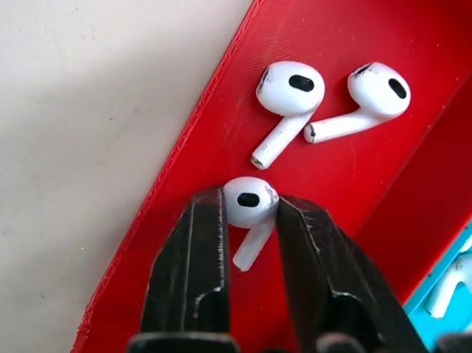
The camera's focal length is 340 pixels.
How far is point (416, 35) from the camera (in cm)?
9.9
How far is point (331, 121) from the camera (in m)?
0.098
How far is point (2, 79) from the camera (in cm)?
8.9
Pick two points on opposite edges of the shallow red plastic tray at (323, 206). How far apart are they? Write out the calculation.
Actual size: about 7.7 cm
Opposite edges: (184, 130), (430, 265)
Apparent size = sqrt((430 - 184)^2 + (265 - 130)^2) = 281 px
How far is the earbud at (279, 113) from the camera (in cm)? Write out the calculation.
Actual size: about 1.5 cm
Opposite edges: (257, 98), (301, 129)
Apparent size = sqrt((301 - 257)^2 + (129 - 98)^2) = 54 px
Distance = focal length * actual size / apparent size = 340 * 1.5 / 54 = 9.4 cm
